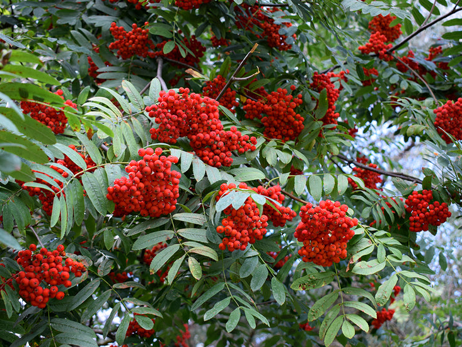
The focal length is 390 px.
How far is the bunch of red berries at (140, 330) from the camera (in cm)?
292.6
